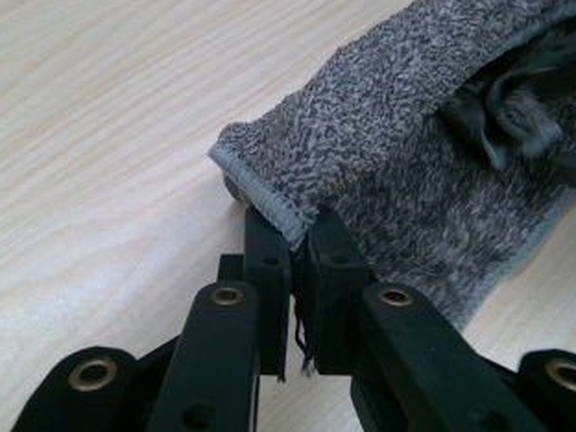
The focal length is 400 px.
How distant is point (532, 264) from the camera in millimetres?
169

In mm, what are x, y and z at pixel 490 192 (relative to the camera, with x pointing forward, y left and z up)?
(179, -86, 10)

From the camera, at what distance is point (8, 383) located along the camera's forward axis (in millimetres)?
131

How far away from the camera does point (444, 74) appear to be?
4.30 inches

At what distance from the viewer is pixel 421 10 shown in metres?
0.120

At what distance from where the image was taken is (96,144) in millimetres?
179

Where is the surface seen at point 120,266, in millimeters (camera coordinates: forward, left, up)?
(153, 66, -20)

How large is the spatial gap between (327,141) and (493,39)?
0.053 meters

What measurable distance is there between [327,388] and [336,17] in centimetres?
19.8

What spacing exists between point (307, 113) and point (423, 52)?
3.5cm

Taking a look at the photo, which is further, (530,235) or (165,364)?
(530,235)

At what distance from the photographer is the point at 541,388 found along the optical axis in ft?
0.189

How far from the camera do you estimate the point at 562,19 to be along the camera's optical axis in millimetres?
137

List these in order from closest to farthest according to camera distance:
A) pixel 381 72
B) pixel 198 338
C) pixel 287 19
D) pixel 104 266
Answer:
1. pixel 198 338
2. pixel 381 72
3. pixel 104 266
4. pixel 287 19

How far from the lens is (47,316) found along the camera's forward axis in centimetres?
14.2

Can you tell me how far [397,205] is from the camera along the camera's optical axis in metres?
0.171

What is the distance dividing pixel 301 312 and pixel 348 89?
0.063m

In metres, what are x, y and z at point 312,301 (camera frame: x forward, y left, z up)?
(0.085, -0.005, -0.018)

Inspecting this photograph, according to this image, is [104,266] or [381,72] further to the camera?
[104,266]

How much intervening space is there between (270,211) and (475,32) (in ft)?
0.243

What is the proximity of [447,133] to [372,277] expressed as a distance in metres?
0.131

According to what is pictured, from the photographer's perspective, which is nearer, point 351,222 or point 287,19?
point 351,222

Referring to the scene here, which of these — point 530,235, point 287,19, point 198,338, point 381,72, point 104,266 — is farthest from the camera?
point 287,19
